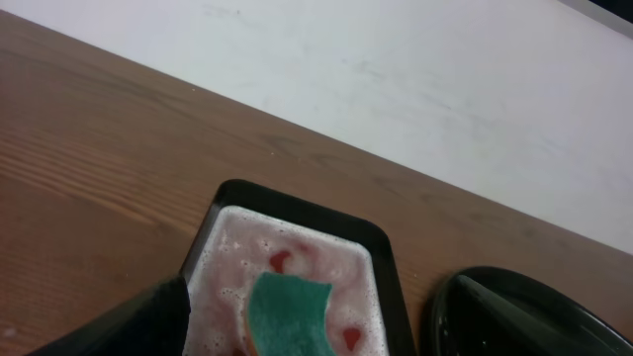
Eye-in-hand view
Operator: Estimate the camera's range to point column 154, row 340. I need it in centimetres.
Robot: 7.9
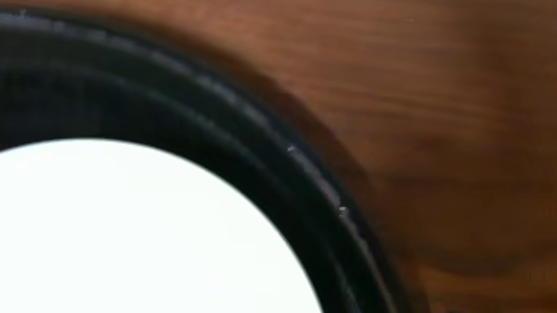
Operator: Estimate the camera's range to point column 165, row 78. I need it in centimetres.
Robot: 20.6
